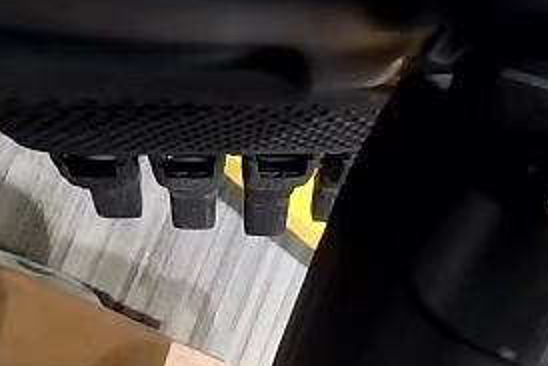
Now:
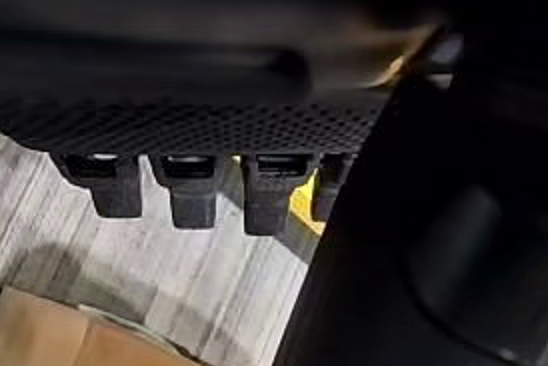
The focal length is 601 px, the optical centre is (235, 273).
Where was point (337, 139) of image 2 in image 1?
on the gripper
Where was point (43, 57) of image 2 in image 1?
on the gripper
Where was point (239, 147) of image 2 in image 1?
on the gripper
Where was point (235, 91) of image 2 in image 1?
on the gripper
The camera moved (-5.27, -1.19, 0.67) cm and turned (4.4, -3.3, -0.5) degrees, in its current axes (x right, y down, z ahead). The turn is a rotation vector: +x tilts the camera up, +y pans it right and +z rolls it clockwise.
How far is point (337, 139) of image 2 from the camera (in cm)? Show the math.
Match in image 1: it moves with the camera, so can't triangulate
Estimated depth ≈ 9.7 cm
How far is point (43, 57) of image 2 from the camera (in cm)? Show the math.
Match in image 1: it moves with the camera, so can't triangulate
Estimated depth ≈ 6.0 cm
